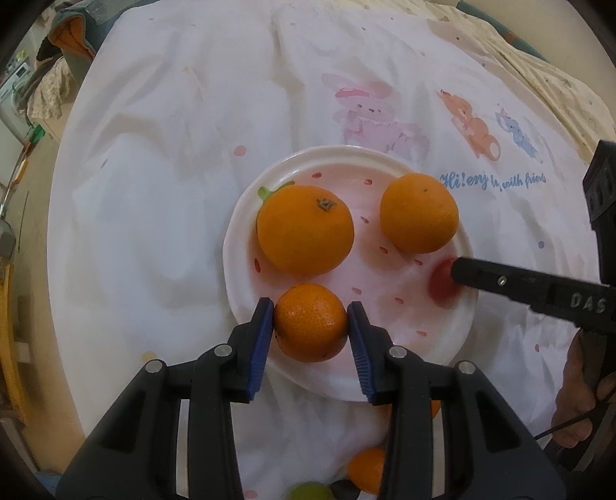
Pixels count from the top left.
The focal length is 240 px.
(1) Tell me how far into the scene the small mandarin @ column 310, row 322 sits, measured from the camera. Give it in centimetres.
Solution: Roughly 10.5 cm
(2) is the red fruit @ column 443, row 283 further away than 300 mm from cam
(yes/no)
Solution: No
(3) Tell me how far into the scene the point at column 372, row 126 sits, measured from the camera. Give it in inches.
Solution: Roughly 8.9 in
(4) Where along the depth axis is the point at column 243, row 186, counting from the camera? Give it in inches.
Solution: Roughly 6.8 in
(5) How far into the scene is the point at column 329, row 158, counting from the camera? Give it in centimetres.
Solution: Roughly 19.1 cm
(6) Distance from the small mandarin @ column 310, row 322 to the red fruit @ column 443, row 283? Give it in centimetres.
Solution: Roughly 12.1 cm
